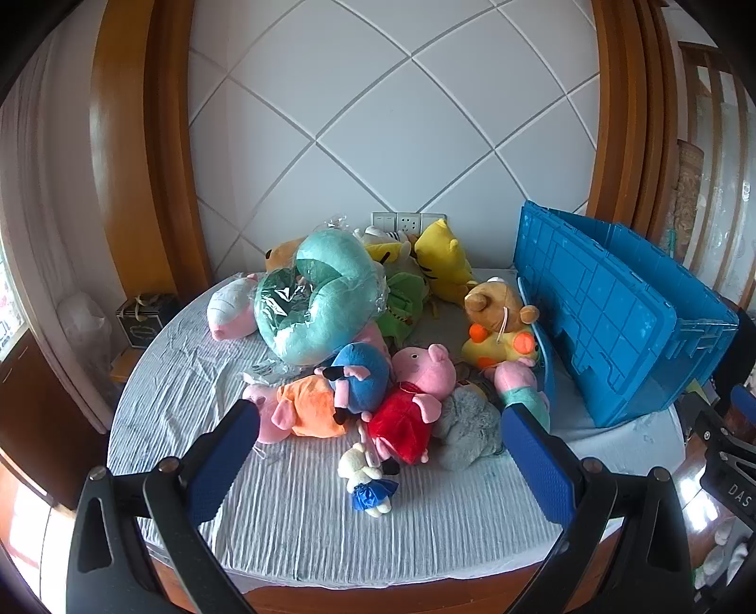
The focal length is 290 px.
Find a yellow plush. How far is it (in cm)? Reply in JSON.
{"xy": [442, 259], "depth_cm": 65.7}
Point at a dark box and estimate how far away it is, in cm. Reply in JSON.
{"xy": [142, 316], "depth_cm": 75.9}
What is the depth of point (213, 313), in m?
0.59
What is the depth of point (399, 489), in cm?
38.3
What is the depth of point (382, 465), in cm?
38.7
